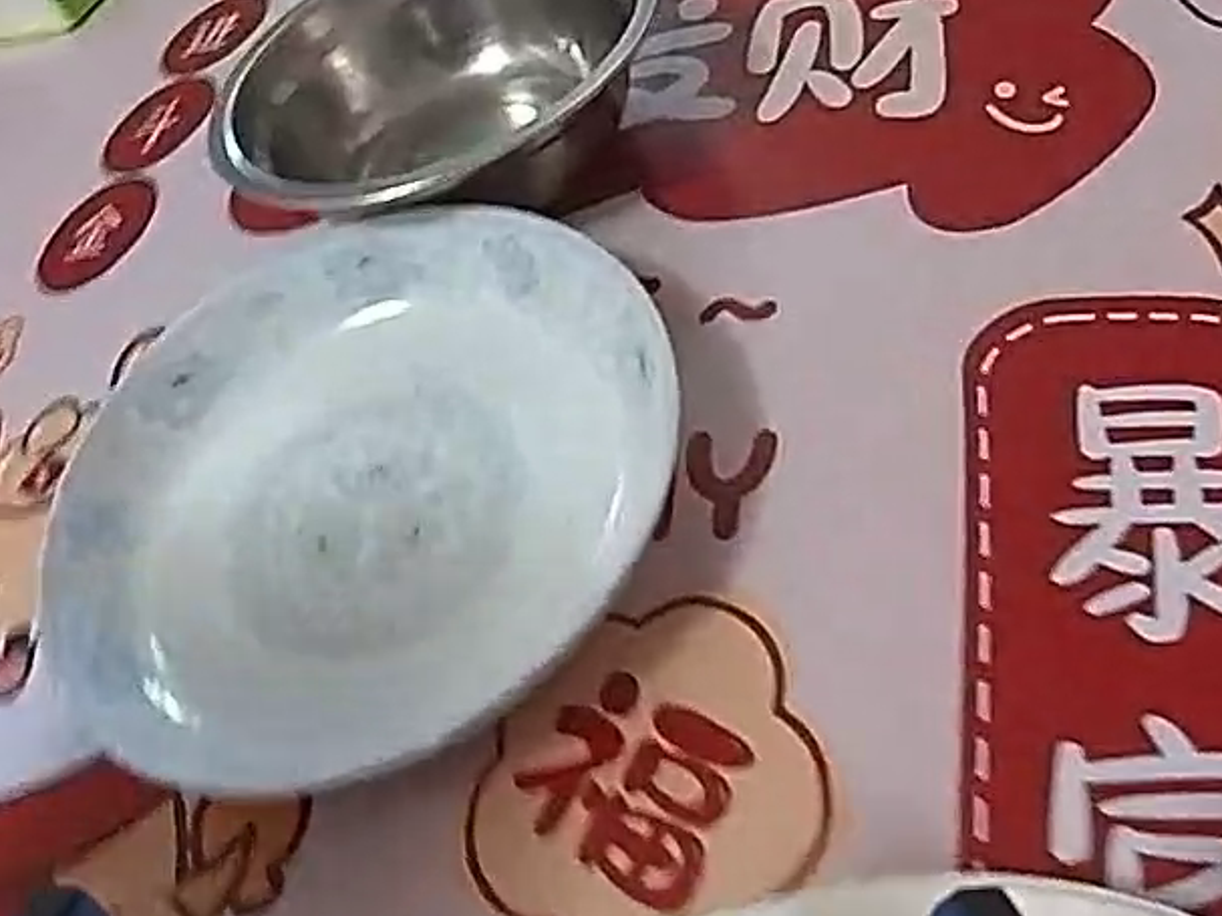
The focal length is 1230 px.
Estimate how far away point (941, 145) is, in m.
0.334
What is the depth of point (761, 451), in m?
0.298
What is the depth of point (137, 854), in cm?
29.7
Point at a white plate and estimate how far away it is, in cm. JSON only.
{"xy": [383, 478], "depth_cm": 32.8}
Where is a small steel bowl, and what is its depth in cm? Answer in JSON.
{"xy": [462, 69], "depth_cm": 41.4}
